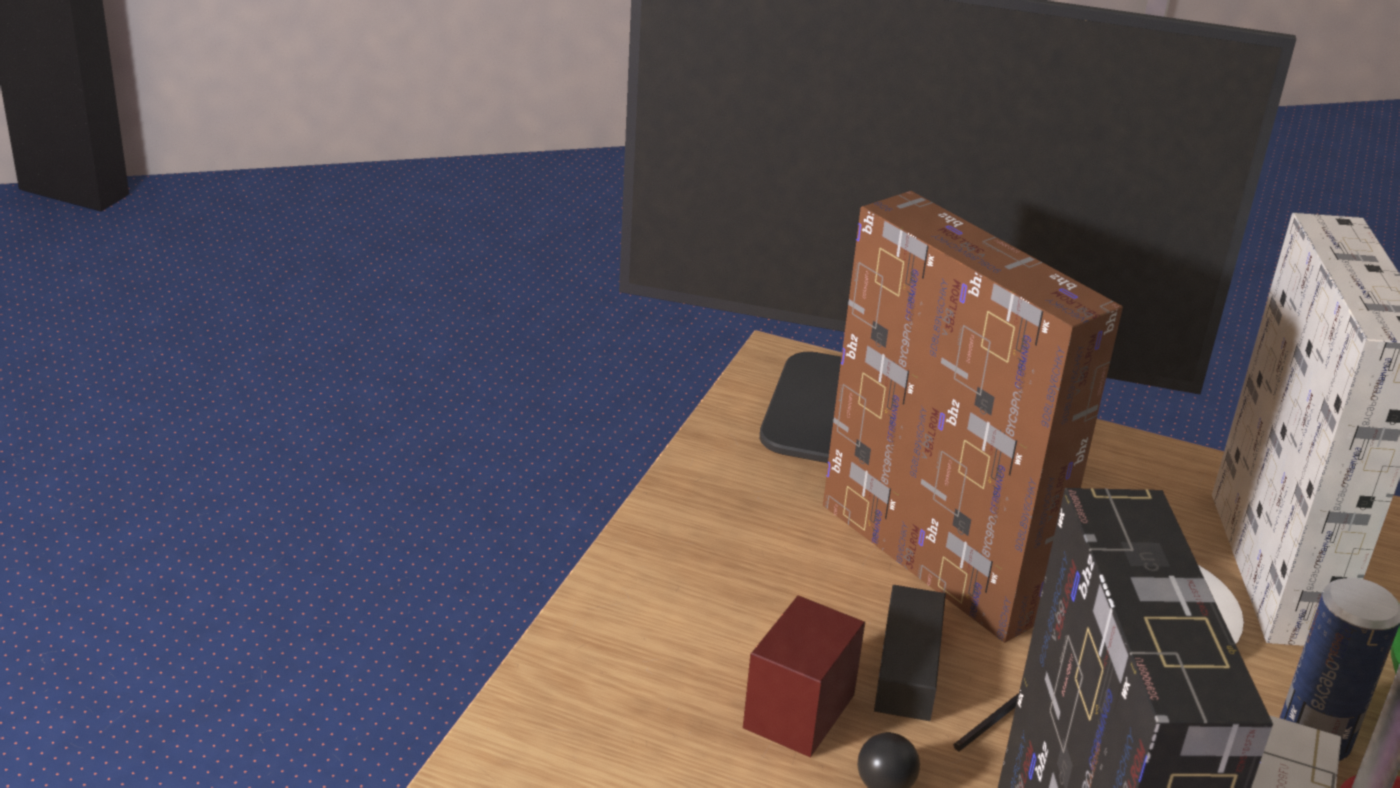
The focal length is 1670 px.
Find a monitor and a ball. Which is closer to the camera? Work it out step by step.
Monitor: at (955, 124), depth ≈ 136.1 cm
Ball: at (888, 762), depth ≈ 111.7 cm
Comparison: 111.7 < 136.1
Answer: ball
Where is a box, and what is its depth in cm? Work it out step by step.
Pixel: (1315, 424)
Opposite edges: (1263, 634), (1376, 239)
Size in pixels = √((1376 − 1263)² + (634 − 239)²) = 411 px
Physical size ≈ 31.7 cm
Distance = focal length × physical size ÷ size in pixels = 1670 × 31.7 ÷ 411 = 128.8 cm
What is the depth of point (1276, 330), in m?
1.330
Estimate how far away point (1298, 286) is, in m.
1.288
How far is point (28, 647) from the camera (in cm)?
211.6
